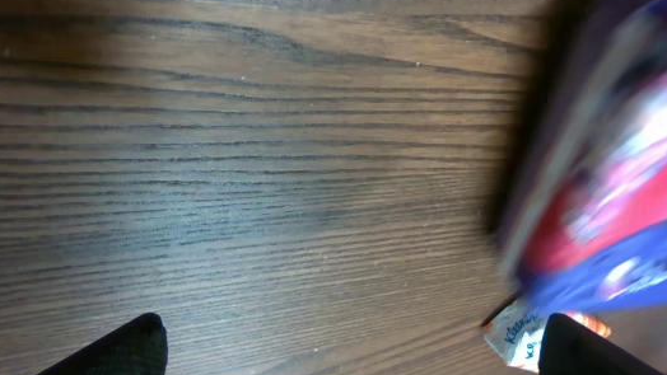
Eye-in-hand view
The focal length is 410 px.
Quick one: the surface at (185, 137) nearer the lens than the surface at (570, 280)?
Options: Yes | No
Yes

Which of these two is further from the camera: the surface at (533, 159), the surface at (92, 80)?
Options: the surface at (533, 159) | the surface at (92, 80)
the surface at (533, 159)

What is the distance between the camera and the surface at (196, 48)?
Options: 3 cm | 5 cm | 7 cm | 11 cm
11 cm

How much is the distance from the surface at (196, 48) to the surface at (533, 159)?
Options: 14 cm | 23 cm | 38 cm | 9 cm
14 cm

What's the z-distance of the surface at (629, 224) from the camera?
Options: 16 cm | 9 cm
16 cm

